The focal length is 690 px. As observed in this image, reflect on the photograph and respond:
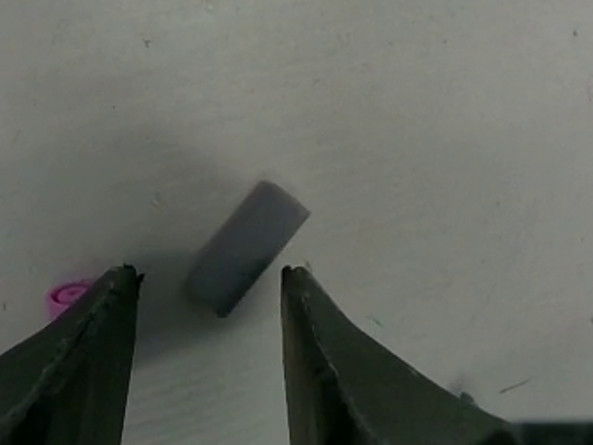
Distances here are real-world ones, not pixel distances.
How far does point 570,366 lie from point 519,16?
109mm

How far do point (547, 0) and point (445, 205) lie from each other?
0.06 meters

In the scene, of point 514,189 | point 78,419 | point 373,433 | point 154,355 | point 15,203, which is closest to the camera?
point 373,433

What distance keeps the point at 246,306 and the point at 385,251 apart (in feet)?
0.12

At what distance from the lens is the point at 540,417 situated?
21.7 centimetres

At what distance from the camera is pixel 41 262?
142 mm

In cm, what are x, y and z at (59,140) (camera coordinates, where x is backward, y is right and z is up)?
(-13.5, -4.8, 1.7)

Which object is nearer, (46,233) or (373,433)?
(373,433)

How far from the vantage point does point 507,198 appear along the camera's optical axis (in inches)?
7.22

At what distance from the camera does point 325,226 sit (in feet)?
0.54

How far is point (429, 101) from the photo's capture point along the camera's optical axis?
165 mm

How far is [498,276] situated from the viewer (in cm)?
19.1

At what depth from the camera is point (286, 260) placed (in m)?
0.17

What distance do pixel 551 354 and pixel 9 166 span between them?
0.16 metres

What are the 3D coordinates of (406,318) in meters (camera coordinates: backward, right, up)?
(-0.185, 0.029, -0.025)

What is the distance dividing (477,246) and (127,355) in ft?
0.31

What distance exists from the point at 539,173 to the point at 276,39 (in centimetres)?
8.3

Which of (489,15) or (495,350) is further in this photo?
(495,350)

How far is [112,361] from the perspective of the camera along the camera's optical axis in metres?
0.12

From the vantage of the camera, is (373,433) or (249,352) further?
(249,352)

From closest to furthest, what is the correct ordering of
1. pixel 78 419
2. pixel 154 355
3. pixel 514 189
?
pixel 78 419
pixel 154 355
pixel 514 189

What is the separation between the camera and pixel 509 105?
17.3 cm

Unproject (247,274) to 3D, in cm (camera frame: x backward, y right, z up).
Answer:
(-16.2, -1.1, -1.2)
